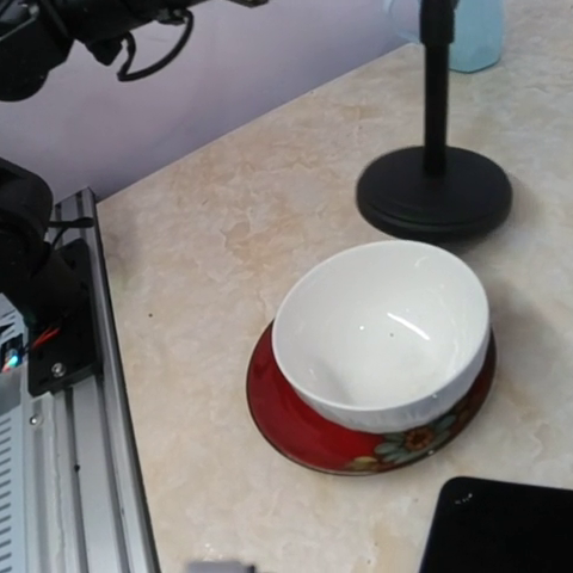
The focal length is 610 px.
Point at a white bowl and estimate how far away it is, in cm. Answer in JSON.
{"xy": [381, 331], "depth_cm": 37.1}
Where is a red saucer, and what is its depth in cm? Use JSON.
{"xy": [331, 448], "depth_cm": 34.3}
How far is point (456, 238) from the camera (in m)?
0.378
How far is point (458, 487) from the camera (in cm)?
30.1
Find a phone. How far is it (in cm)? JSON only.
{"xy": [492, 525], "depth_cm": 27.9}
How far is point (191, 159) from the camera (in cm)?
68.1
